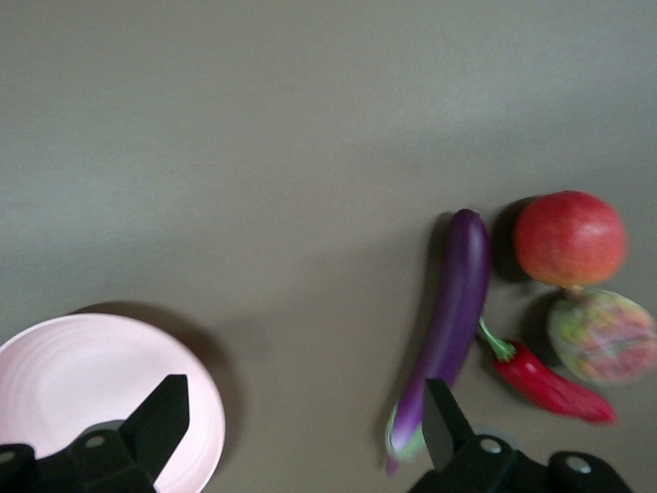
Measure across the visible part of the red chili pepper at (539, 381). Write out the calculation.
Actual size ~ 3.2 cm
Edge pixels: (529, 399), (548, 369)
Size in pixels = sqrt((548 - 529)**2 + (399 - 369)**2) = 36 px
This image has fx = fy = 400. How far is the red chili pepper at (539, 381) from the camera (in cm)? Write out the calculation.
Depth = focal length * actual size / size in pixels = 400 * 3.2 / 36 = 35.6 cm
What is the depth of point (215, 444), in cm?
33.5
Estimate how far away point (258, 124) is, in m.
0.313
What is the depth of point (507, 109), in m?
0.327
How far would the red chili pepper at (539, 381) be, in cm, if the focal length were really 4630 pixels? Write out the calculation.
Depth = focal length * actual size / size in pixels = 4630 * 3.2 / 36 = 411.6 cm
